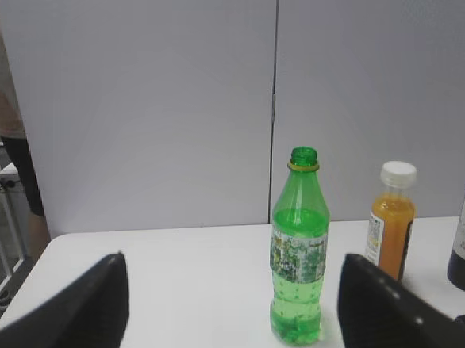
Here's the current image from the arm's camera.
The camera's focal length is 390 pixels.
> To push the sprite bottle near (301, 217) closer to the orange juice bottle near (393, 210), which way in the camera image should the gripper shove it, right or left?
Right
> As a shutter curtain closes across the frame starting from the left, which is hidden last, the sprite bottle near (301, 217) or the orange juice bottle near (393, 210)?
The orange juice bottle
